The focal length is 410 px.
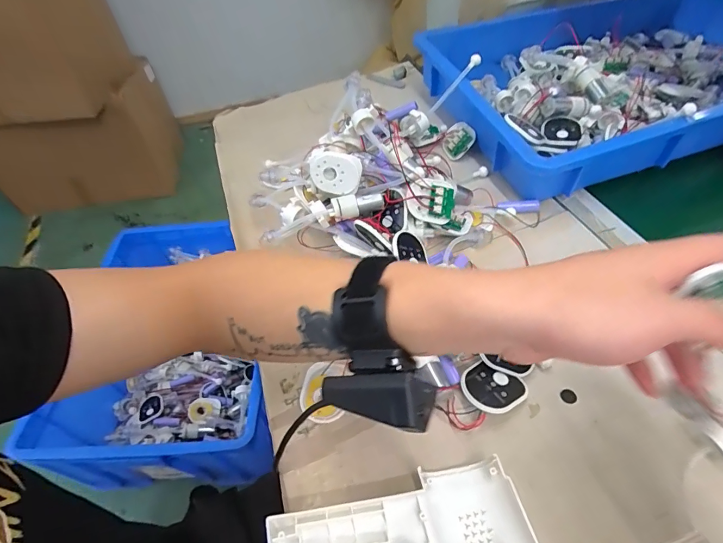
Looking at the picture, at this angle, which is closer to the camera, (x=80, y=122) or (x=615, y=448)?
(x=615, y=448)

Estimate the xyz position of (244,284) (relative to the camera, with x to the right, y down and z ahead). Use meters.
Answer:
(-0.081, 0.009, 0.281)

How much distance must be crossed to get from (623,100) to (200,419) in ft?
2.981

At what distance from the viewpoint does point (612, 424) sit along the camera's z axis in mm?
342

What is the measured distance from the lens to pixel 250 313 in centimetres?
27.6

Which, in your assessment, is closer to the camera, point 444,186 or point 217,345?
point 217,345

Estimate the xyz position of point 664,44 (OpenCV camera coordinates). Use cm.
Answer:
(58.5, -43.8, 78.5)

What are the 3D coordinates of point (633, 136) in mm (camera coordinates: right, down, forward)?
(317, -157, 473)

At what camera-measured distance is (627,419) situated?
343mm

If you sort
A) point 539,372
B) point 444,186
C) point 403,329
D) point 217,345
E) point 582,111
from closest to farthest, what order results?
point 403,329, point 217,345, point 539,372, point 444,186, point 582,111

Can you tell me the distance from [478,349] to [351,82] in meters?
0.424

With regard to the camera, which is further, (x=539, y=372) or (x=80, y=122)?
(x=80, y=122)

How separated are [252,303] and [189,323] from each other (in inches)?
1.75

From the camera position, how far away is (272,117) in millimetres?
791

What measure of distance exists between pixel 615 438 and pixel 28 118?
2351 millimetres

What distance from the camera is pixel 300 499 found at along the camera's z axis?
330 mm

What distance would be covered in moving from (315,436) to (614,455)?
24.9 centimetres

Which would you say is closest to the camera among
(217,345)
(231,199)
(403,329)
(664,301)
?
(664,301)

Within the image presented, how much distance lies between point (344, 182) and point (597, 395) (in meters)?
0.332

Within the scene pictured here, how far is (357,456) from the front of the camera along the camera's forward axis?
34.7cm

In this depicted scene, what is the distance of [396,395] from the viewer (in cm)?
22.9

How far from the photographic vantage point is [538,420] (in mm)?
353

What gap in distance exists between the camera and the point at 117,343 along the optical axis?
0.249m
